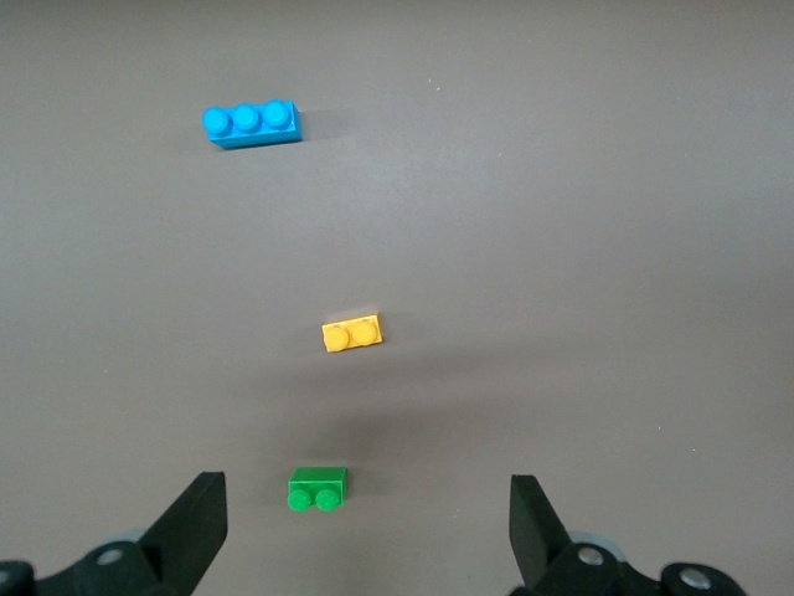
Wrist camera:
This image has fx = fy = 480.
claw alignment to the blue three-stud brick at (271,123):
left: 12.7 cm, then up: 22.0 cm
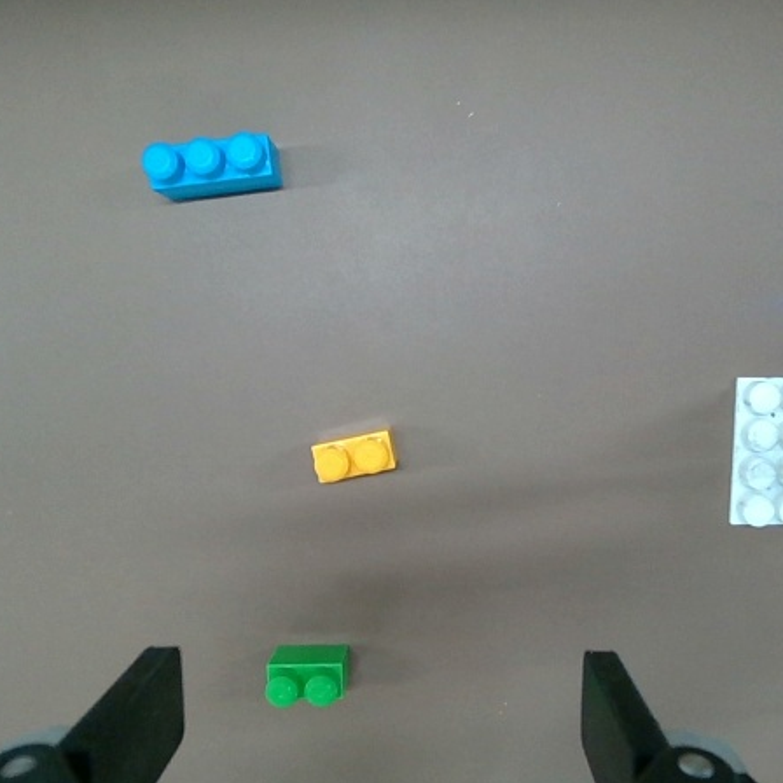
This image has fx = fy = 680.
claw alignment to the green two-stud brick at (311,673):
left: 8.7 cm, then down: 19.2 cm
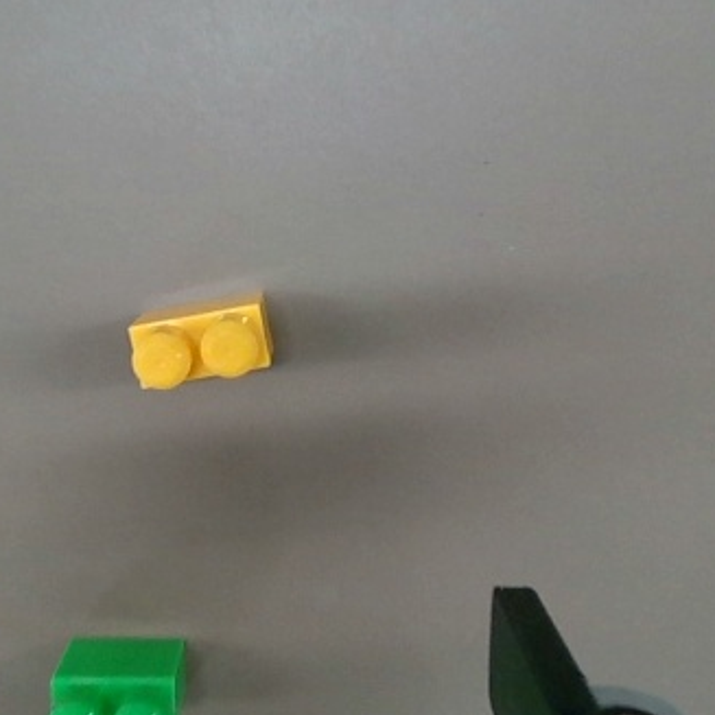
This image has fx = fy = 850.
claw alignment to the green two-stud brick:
left: 8.1 cm, then down: 16.4 cm
